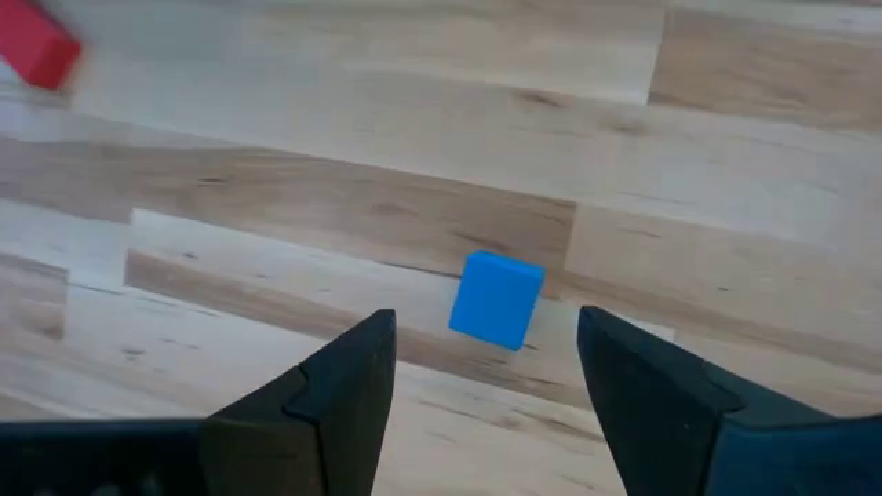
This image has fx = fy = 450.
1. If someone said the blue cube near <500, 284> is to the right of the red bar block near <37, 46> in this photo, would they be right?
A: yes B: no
A: yes
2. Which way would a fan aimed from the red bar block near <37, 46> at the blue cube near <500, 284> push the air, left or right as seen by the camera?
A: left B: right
B: right
